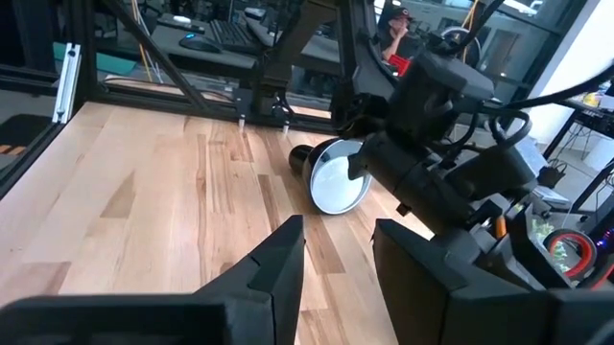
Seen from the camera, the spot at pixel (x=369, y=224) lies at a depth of 0.52 m.
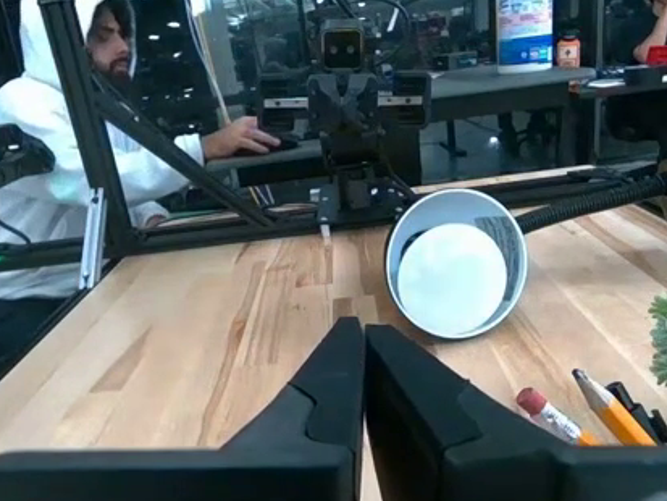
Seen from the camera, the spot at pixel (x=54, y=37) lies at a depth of 0.68 m.
